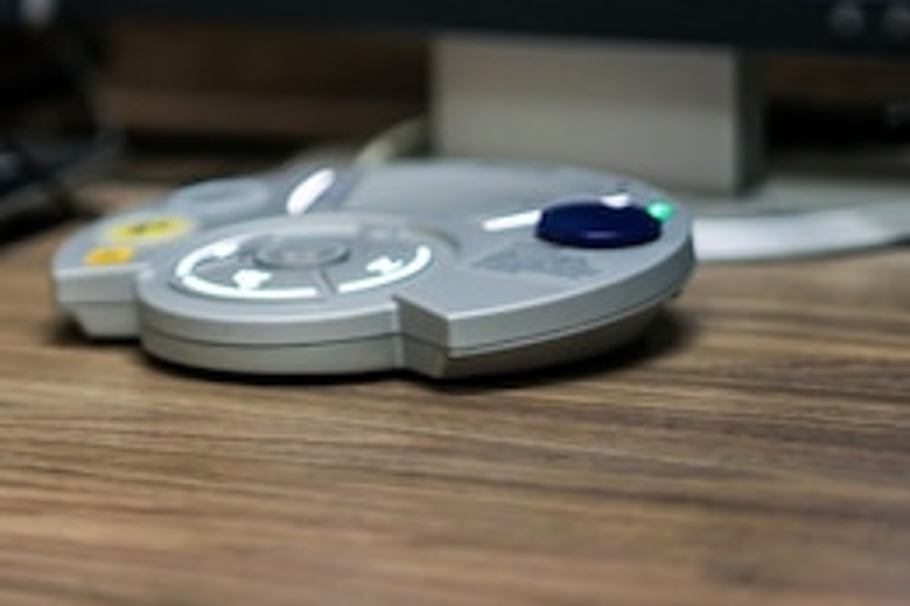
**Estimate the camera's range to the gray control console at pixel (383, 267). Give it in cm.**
It's about 120.7 cm away.

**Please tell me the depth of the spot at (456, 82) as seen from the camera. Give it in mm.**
Close to 1454 mm.

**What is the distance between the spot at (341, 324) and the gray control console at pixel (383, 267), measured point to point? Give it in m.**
That's roughly 0.036 m.

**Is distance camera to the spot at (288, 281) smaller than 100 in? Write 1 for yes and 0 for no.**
1

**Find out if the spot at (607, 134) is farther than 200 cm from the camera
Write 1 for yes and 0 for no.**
0

